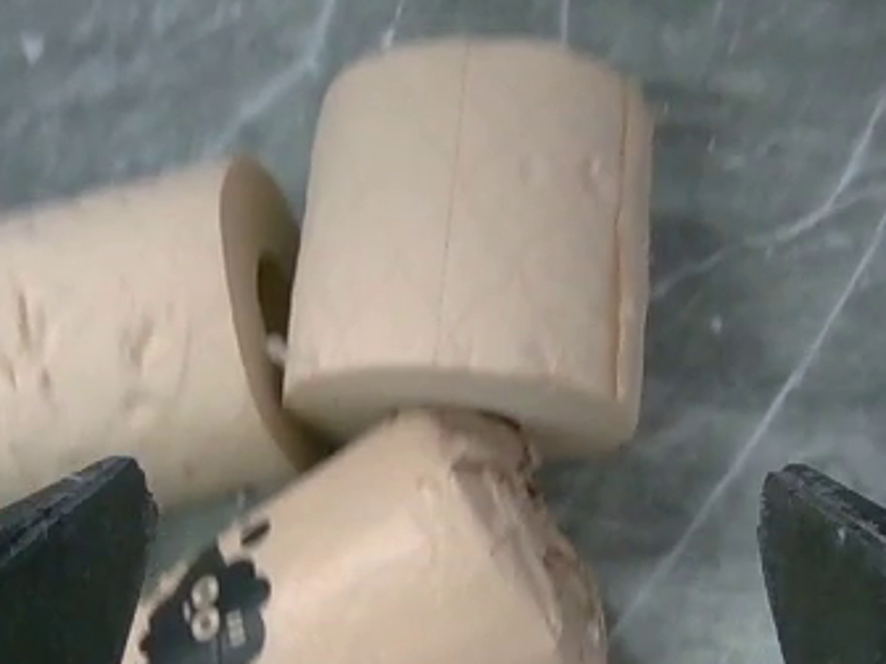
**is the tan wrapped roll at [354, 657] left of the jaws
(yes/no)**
Yes.

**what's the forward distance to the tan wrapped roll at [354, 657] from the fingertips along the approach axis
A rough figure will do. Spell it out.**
Three centimetres.

